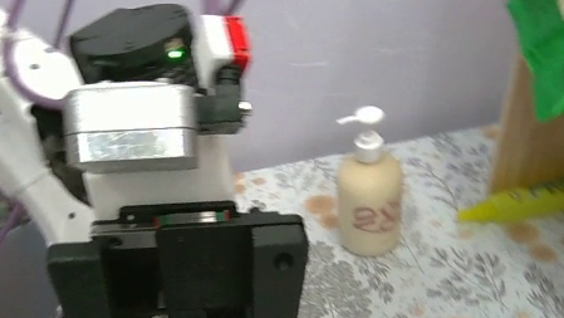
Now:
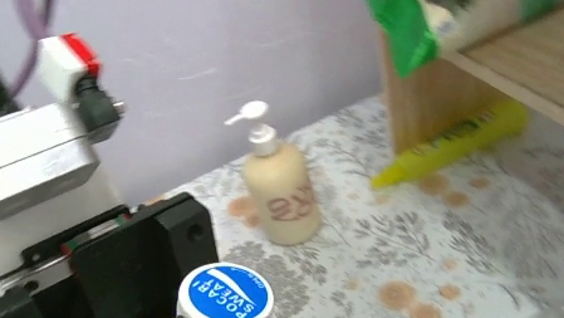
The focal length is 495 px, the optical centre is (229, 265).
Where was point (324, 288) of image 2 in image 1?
[388, 307]
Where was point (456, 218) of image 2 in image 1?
[539, 272]
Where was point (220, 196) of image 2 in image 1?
[299, 189]
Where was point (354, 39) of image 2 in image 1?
[475, 66]
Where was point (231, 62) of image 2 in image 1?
[346, 59]
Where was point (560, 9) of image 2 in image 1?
out of view
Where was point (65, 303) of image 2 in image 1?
moved
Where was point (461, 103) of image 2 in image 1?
out of view
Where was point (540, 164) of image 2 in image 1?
out of view
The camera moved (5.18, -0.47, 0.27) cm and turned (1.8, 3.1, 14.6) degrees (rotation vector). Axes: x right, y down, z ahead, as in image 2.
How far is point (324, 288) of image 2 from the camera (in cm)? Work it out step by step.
Match in image 1: (388, 307)
Lens distortion: small
Without the rotation = (388, 307) rotated by (-1.8, -3.1, -14.6) degrees = (367, 284)
Shift in x = 367 - 324 = 43 px
Pixels from centre = 367 - 229 = 138 px
Depth = (focal length × move right - pixels from centre × move ahead) / shift = (495 × 5.18 - 138 × 0.27) / 43 = (2564.1 - 37.26) / 43 = 2526.84 / 43 = 58.8 cm
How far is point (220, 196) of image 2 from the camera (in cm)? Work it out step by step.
Match in image 1: (299, 189)
Lens distortion: small
Without the rotation = (299, 189) rotated by (-1.8, -3.1, -14.6) degrees = (253, 193)
Shift in x = 253 - 220 = 33 px
Pixels from centre = 253 - 229 = 24 px
Depth = (focal length × move right - pixels from centre × move ahead) / shift = (495 × 5.18 - 24 × 0.27) / 33 = (2564.1 - 6.48) / 33 = 2557.62 / 33 = 77.5 cm
